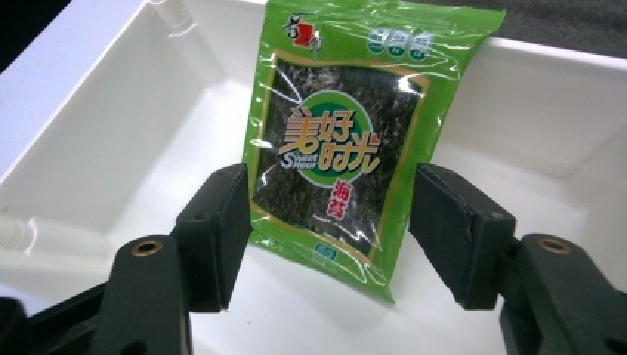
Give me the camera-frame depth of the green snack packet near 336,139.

16.8cm

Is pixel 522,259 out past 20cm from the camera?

No

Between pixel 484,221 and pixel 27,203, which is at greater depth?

Pixel 27,203

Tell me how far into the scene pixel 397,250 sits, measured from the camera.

15.8cm

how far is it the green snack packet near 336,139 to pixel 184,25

14.6cm

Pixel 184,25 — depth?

22.5cm

